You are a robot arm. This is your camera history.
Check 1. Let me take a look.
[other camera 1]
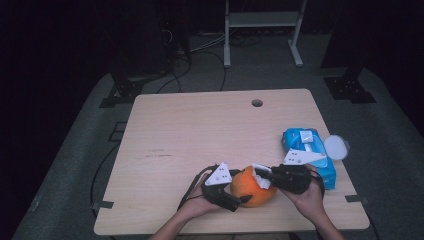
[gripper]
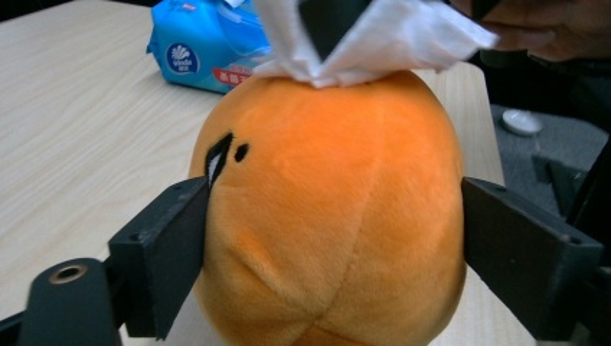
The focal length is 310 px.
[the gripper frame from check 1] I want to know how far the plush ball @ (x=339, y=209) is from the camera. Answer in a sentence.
Its depth is about 6.9 cm.

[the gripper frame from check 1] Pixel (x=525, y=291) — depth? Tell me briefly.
6.9 cm or so.

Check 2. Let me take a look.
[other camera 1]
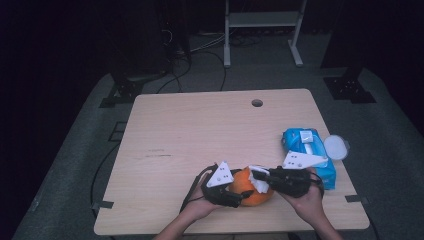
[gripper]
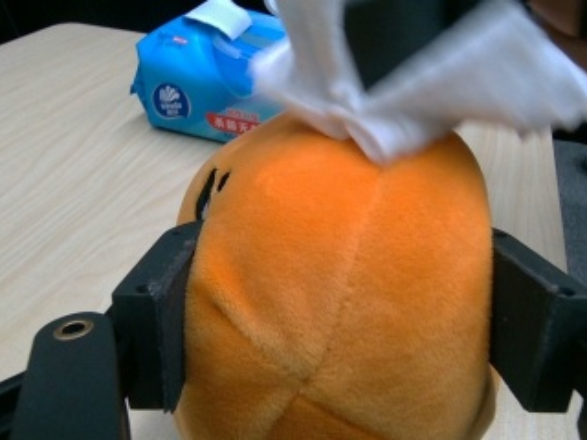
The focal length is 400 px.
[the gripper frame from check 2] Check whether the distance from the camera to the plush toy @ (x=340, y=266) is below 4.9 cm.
no

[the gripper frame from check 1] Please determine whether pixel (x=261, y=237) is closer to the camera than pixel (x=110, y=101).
yes

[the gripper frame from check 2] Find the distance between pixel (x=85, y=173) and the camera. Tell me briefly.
Approximately 28.6 cm.

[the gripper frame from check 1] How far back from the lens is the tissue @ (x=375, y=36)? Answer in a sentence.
I'd say 8.9 cm.

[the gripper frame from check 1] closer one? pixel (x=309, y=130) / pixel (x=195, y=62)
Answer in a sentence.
I'd say pixel (x=309, y=130).

